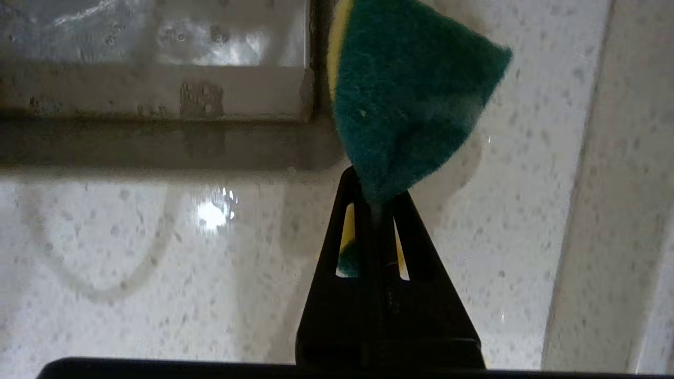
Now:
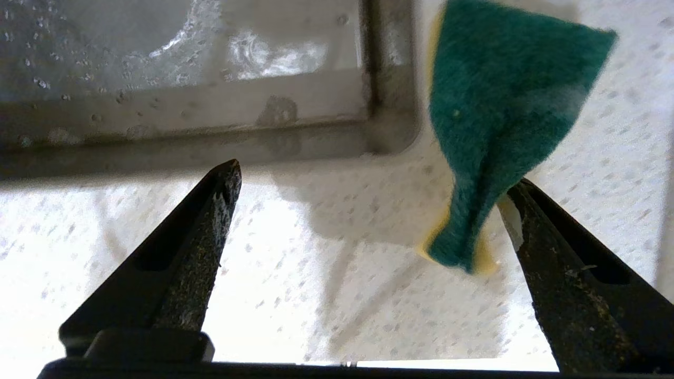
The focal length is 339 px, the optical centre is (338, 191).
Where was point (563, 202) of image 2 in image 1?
[479, 231]
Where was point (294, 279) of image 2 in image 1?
[204, 297]
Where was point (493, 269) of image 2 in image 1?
hidden
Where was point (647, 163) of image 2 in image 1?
[553, 201]
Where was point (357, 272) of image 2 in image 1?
[273, 292]
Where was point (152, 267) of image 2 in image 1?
on the gripper
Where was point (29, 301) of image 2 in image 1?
out of view
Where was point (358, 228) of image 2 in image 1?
[277, 246]
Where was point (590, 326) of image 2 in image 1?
on the gripper
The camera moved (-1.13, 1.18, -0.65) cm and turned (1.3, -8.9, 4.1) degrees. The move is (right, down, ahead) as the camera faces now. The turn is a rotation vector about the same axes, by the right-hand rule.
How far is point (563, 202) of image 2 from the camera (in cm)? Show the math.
Same point in image 1: (479, 231)
Lens distortion: small
Corrected for the turn = (479, 231) rotated by (-1.3, 8.9, -4.1) degrees = (549, 229)
Shift in y = 229 − 202 = 27 px
Pixels from centre = 229 − 191 = 38 px
Depth = (focal length × move down − pixels from centre × move ahead) ÷ shift = (339 × 1.18 − 38 × (-0.65)) ÷ 27 = (400.02 − (-24.7)) ÷ 27 = 424.72 ÷ 27 = 15.7 cm
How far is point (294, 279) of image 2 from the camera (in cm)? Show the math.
Same point in image 1: (204, 297)
Lens distortion: small
Corrected for the turn = (204, 297) rotated by (-1.3, 8.9, -4.1) degrees = (269, 308)
Shift in y = 308 − 279 = 29 px
Pixels from centre = 308 − 191 = 117 px
Depth = (focal length × move down − pixels from centre × move ahead) ÷ shift = (339 × 1.18 − 117 × (-0.65)) ÷ 29 = (400.02 − (-76.05)) ÷ 29 = 476.07 ÷ 29 = 16.4 cm
